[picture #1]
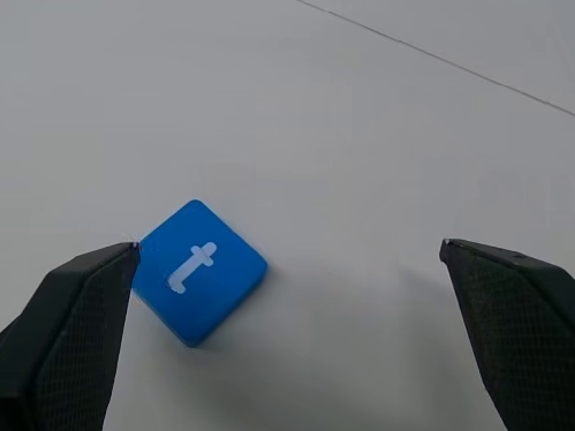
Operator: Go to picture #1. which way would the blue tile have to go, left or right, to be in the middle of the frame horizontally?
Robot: Right
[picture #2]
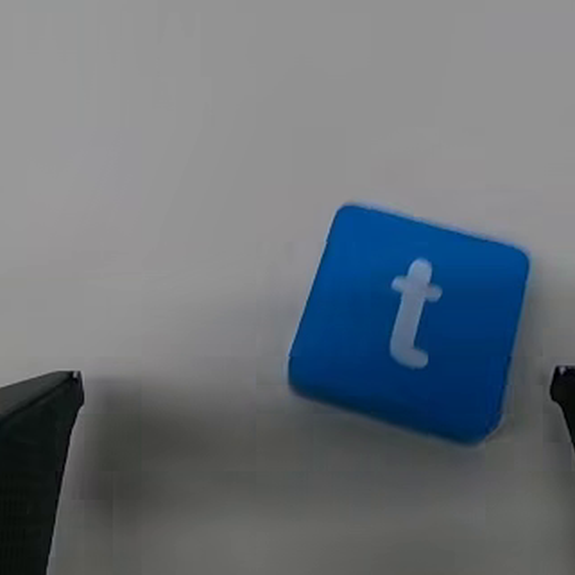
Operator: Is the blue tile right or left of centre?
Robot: Right
